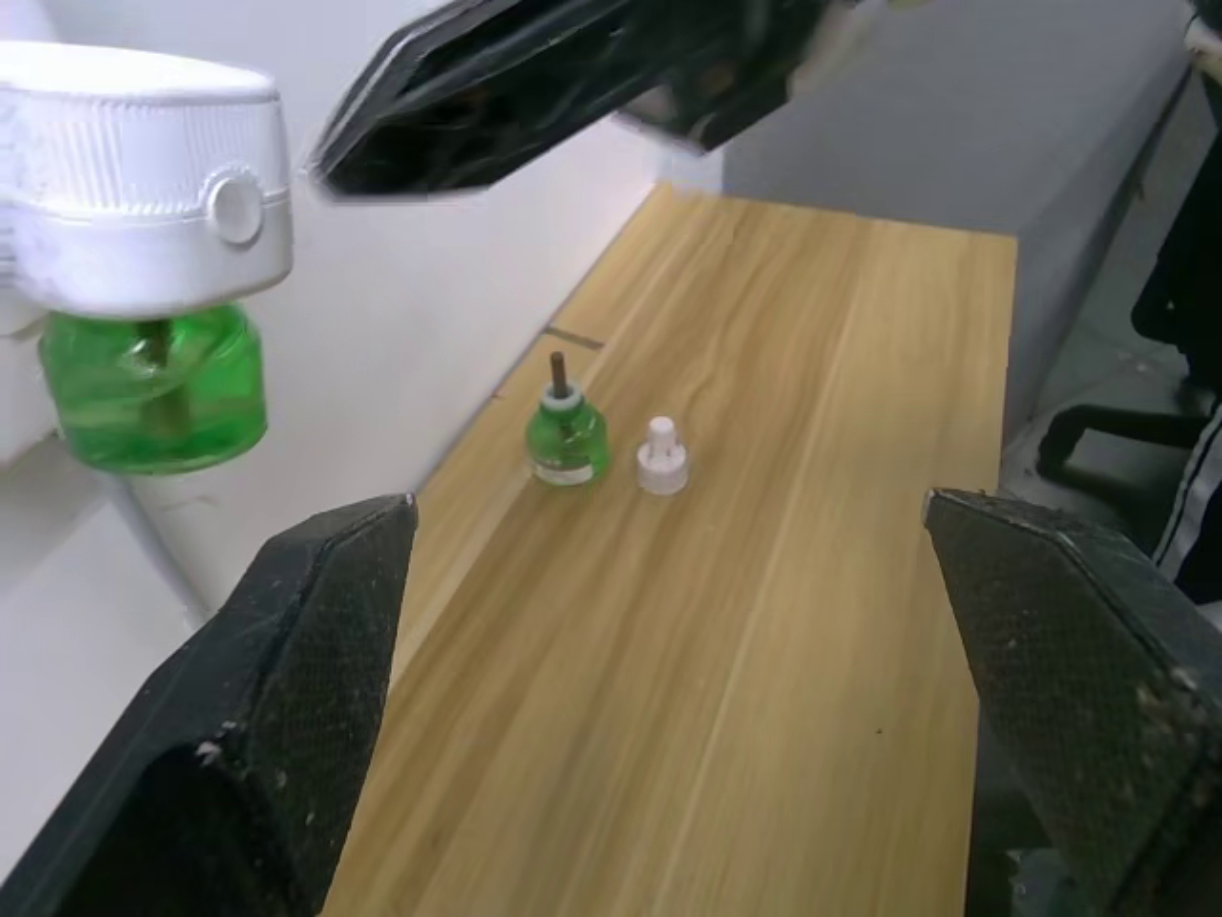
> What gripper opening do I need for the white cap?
About 2.6 cm across.
